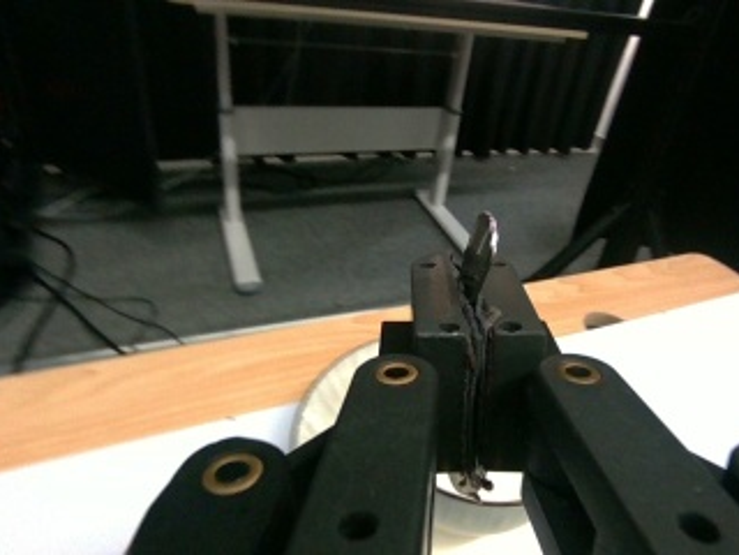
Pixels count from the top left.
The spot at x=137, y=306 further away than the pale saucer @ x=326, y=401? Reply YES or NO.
YES
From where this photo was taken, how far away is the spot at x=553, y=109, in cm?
239.0 cm
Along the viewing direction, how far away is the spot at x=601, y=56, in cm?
230.2 cm
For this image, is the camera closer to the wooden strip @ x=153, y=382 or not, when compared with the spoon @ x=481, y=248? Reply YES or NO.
NO
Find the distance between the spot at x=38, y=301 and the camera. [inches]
52.2 in
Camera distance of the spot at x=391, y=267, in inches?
62.5 in
